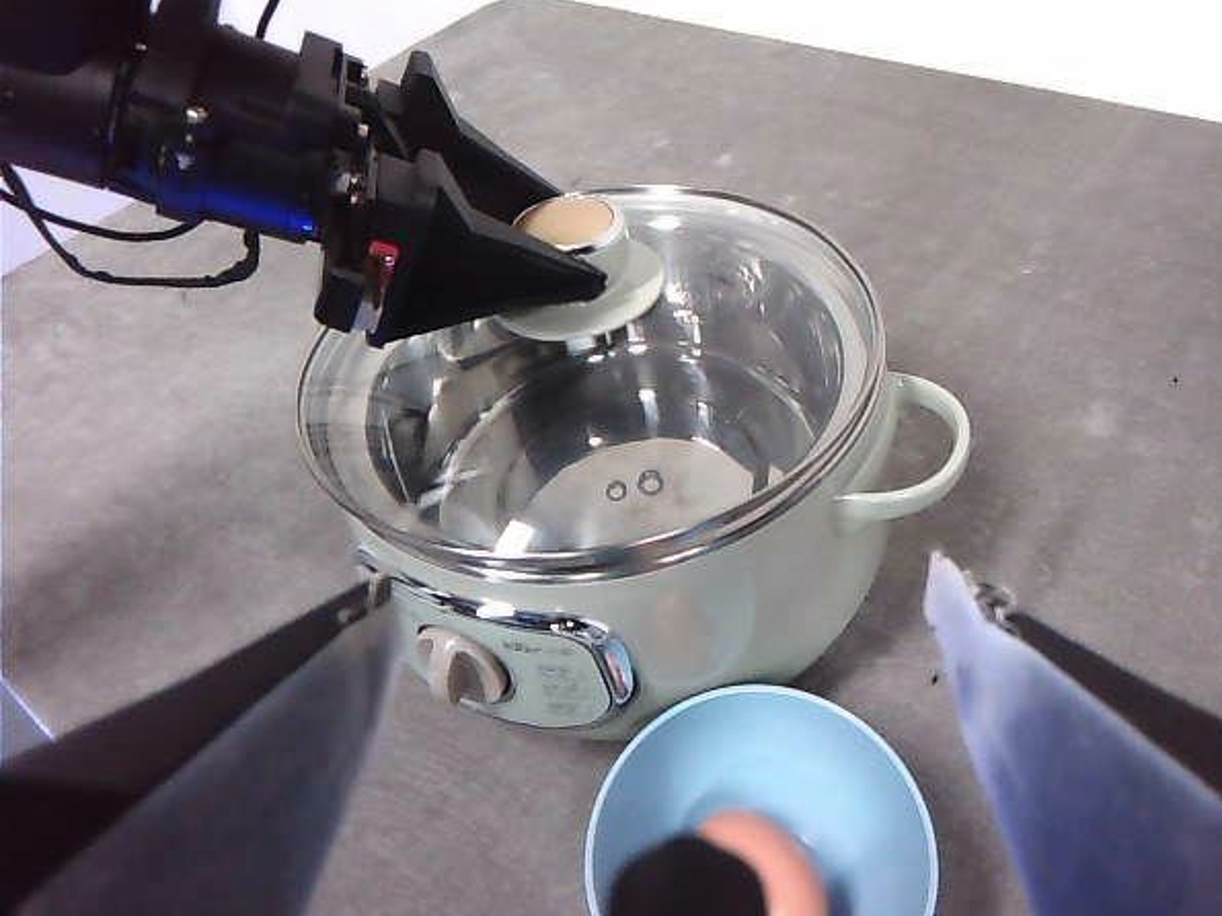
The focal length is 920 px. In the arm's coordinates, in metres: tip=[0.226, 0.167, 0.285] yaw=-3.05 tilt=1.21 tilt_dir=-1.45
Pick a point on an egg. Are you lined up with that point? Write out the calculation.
Egg: pixel (765, 849)
Where the gripper would land if it went straight down: below the picture
Gap right in the picture ≈ 0.018 m
Gap up in the picture ≈ 0.063 m
Picture right, in the arm's axes = (cos(yaw), sin(yaw)) = (cos(-3.05), sin(-3.05)) = (-0.996, -0.091)
Picture up, in the arm's axes = (-sin(yaw), cos(yaw)) = (0.091, -0.996)
Move = gap right · picture right + gap up · picture up = 0.018 · (-0.996, -0.091) + 0.063 · (0.091, -0.996) = (-0.012, -0.064) m
New position = tip + move = (0.226, 0.167) + (-0.012, -0.064) = (0.214, 0.103) m
Distance to move = √((-0.012)² + (-0.064)²) = 0.065 m
Lined up (within 0.02 m)? 0.065 ≥ 0.02, so no
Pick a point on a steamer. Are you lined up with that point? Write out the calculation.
Steamer: pixel (783, 588)
Where the gripper would land if it went straight down: below the picture
Gap right in the picture ≈ 0.030 m
Gap up in the picture ≈ 0.131 m
Picture right, in the arm's axes = (cos(yaw), sin(yaw)) = (cos(-3.05), sin(-3.05)) = (-0.996, -0.091)
Picture up, in the arm's axes = (-sin(yaw), cos(yaw)) = (0.091, -0.996)
Move = gap right · picture right + gap up · picture up = 0.030 · (-0.996, -0.091) + 0.131 · (0.091, -0.996) = (-0.018, -0.133) m
New position = tip + move = (0.226, 0.167) + (-0.018, -0.133) = (0.208, 0.034) m
Distance to move = √((-0.018)² + (-0.133)²) = 0.134 m
Lined up (within 0.02 m)? 0.134 ≥ 0.02, so no
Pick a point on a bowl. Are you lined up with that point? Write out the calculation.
Bowl: pixel (658, 791)
Where the gripper would land if it went straight down: below the picture
Gap right in the picture ≈ -0.022 m
Gap up in the picture ≈ 0.089 m
Picture right, in the arm's axes = (cos(yaw), sin(yaw)) = (cos(-3.05), sin(-3.05)) = (-0.996, -0.091)
Picture up, in the arm's axes = (-sin(yaw), cos(yaw)) = (0.091, -0.996)
Move = gap right · picture right + gap up · picture up = -0.022 · (-0.996, -0.091) + 0.089 · (0.091, -0.996) = (0.030, -0.087) m
New position = tip + move = (0.226, 0.167) + (0.030, -0.087) = (0.256, 0.080) m
Distance to move = √(0.030² + (-0.087)²) = 0.092 m
Lined up (within 0.02 m)? 0.092 ≥ 0.02, so no
